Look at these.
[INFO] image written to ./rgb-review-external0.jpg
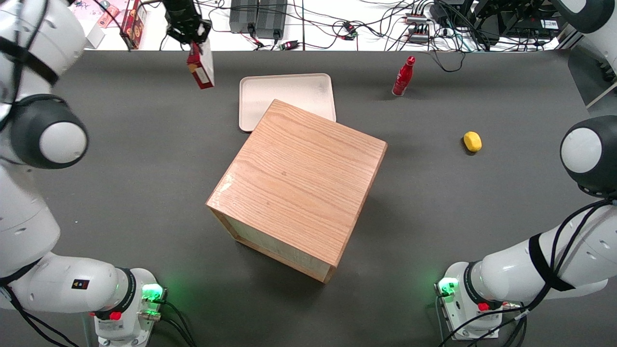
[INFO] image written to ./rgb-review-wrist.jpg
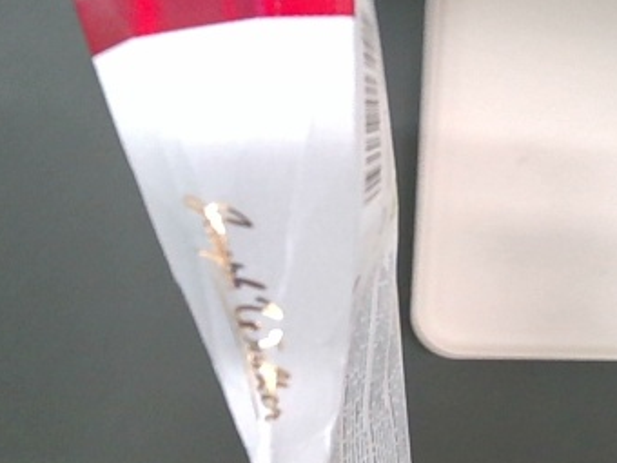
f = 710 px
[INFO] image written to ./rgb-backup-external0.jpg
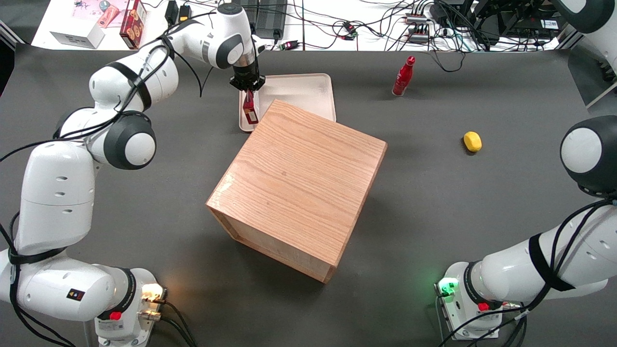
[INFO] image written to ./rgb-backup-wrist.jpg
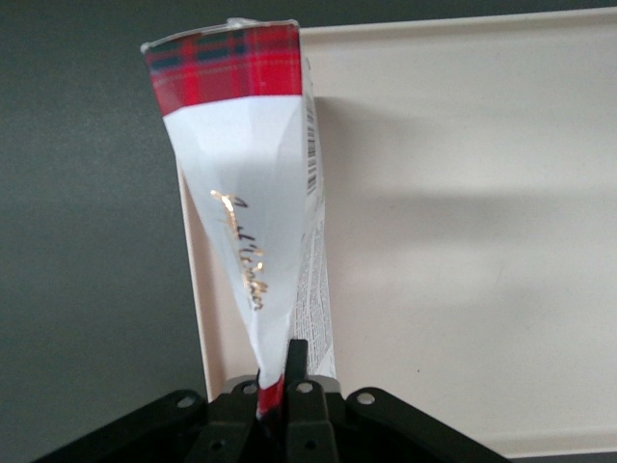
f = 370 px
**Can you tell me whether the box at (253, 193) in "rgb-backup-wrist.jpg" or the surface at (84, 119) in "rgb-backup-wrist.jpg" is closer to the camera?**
box at (253, 193) in "rgb-backup-wrist.jpg"

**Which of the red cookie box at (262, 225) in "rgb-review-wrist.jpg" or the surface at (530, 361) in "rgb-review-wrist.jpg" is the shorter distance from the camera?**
red cookie box at (262, 225) in "rgb-review-wrist.jpg"

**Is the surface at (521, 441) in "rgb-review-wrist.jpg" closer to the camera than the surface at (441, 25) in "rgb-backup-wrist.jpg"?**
No

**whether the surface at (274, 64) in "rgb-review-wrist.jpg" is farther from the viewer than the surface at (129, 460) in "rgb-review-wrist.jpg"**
No

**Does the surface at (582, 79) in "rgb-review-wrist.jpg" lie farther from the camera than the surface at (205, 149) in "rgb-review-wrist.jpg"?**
Yes

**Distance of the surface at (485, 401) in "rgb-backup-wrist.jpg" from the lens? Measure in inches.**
9.6

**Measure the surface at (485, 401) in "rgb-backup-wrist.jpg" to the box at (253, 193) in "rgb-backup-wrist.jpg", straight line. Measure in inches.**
9.0

